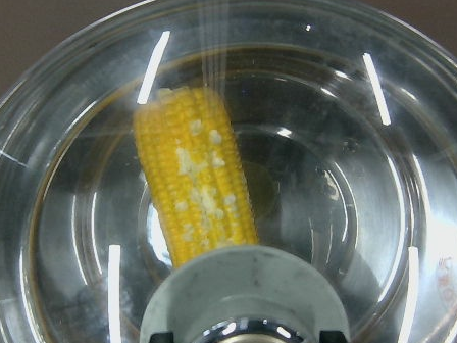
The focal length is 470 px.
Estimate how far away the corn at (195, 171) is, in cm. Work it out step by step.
Physical span: about 4.9 cm
Edges: (148, 186), (239, 158)
Span in pixels = sqrt((239 - 148)^2 + (186 - 158)^2) = 95 px
Depth = focal length * physical span / span in pixels = 470 * 4.9 / 95 = 24.2 cm
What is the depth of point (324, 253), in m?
0.289
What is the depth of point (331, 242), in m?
0.288
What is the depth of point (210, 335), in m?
0.136
